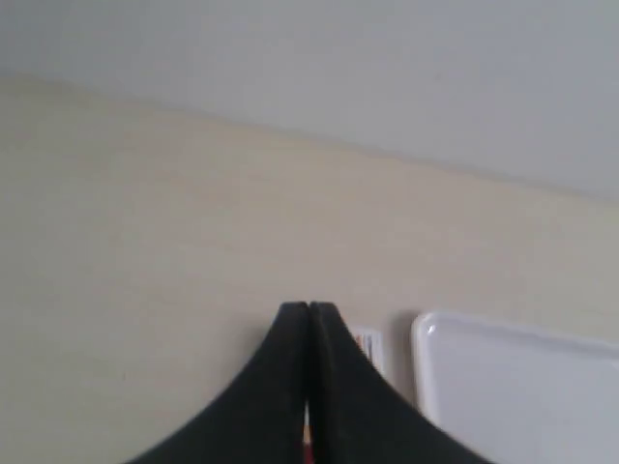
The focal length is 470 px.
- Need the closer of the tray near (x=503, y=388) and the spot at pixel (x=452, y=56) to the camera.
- The tray near (x=503, y=388).
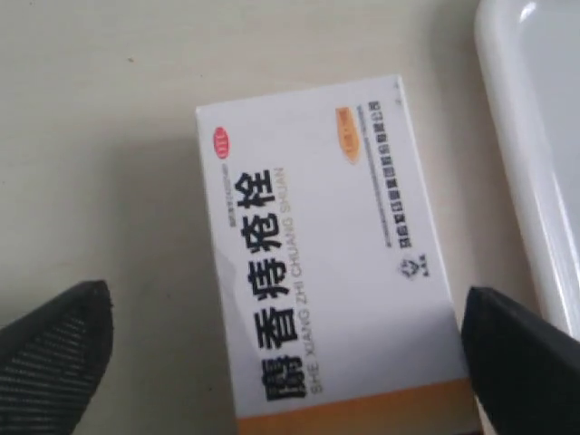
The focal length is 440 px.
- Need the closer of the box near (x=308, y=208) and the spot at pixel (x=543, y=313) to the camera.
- The box near (x=308, y=208).
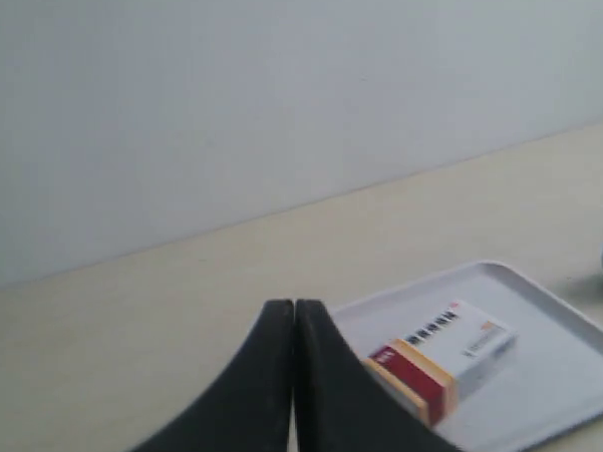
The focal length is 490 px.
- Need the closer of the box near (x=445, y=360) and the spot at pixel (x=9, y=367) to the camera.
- The box near (x=445, y=360).
